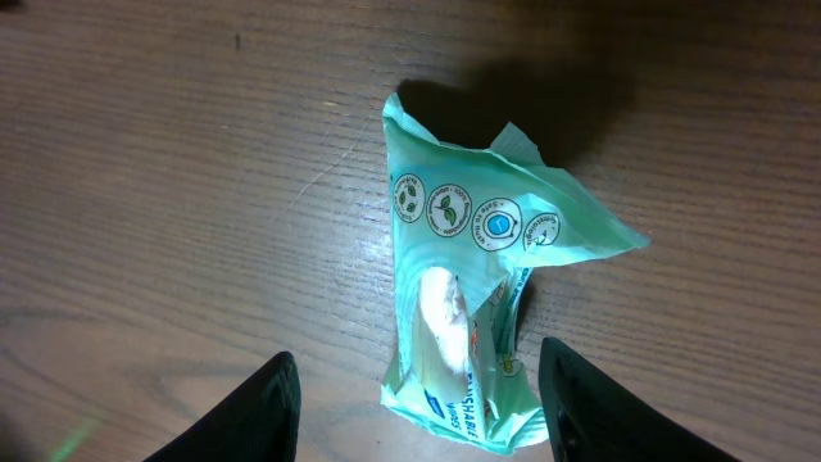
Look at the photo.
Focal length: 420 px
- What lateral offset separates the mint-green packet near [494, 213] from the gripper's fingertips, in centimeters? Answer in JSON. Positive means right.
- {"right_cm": 2.2}
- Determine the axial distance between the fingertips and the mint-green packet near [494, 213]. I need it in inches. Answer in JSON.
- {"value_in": 1.0}
